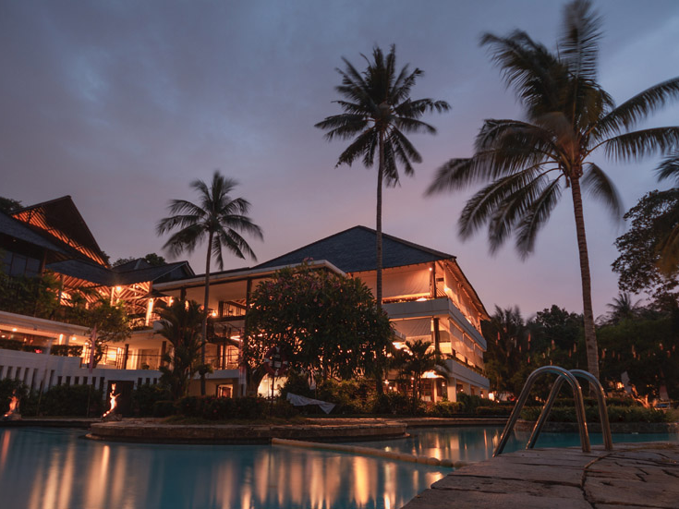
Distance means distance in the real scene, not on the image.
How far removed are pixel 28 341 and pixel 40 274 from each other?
3.43m

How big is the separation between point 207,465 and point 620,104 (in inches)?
598

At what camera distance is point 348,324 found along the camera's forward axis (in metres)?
16.0

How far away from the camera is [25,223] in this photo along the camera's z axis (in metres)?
25.9

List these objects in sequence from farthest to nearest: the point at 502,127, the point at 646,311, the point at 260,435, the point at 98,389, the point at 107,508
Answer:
the point at 646,311 > the point at 98,389 > the point at 502,127 > the point at 260,435 > the point at 107,508

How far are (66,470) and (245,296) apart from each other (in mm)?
26630

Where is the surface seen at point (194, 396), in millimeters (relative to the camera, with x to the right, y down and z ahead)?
(-3737, 3697, 12559)

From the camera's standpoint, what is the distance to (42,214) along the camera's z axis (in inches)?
1143

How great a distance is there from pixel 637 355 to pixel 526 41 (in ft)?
110

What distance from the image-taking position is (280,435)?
35.3 ft

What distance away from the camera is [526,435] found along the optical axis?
12814mm

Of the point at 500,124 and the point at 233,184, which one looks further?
the point at 233,184

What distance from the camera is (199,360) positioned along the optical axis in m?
25.3

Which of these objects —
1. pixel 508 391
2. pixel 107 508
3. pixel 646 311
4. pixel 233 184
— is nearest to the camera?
pixel 107 508

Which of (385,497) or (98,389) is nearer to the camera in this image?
(385,497)

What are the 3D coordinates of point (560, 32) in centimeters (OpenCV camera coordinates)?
(690, -691, 1433)

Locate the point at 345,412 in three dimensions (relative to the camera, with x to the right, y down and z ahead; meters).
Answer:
(0.34, 7.31, 21.91)

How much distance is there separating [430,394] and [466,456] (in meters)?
22.1

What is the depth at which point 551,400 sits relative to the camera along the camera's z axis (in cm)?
396

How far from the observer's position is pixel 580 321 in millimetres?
63213

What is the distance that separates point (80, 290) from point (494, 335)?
3674 cm

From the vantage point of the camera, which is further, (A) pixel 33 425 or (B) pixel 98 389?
(B) pixel 98 389

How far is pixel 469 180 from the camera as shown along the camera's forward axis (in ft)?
53.3
